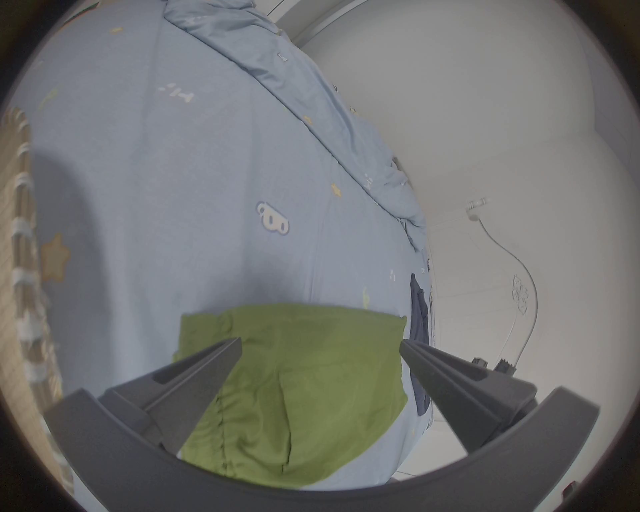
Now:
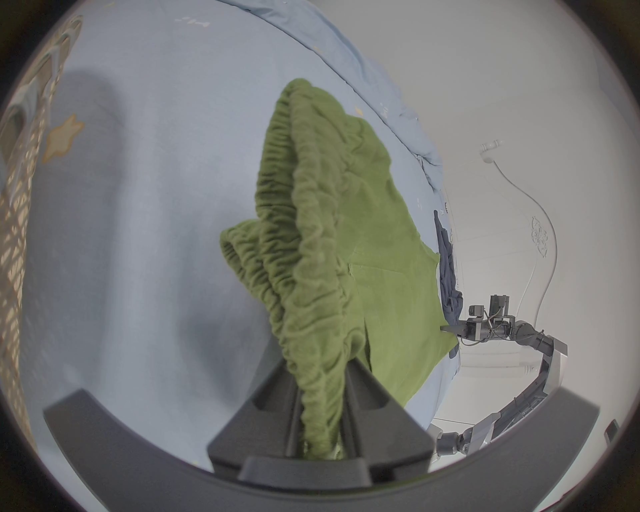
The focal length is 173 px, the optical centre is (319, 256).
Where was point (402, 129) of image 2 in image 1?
[385, 198]
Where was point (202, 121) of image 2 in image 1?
[165, 257]
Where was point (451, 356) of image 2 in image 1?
[420, 413]
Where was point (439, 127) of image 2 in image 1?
[429, 182]
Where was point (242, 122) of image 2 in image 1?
[201, 251]
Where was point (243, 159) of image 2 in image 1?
[200, 294]
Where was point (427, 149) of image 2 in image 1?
[411, 213]
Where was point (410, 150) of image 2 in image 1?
[393, 215]
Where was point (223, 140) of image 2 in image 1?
[183, 277]
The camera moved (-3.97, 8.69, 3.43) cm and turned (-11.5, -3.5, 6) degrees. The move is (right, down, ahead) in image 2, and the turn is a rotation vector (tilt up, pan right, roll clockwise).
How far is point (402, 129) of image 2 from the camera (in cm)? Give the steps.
Same point in image 1: (385, 198)
Lens distortion: too large to triangulate
Depth by eye ≈ 45.4 cm
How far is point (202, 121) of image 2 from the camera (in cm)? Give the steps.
Same point in image 1: (165, 257)
Lens distortion: too large to triangulate
Depth by eye ≈ 8.9 cm
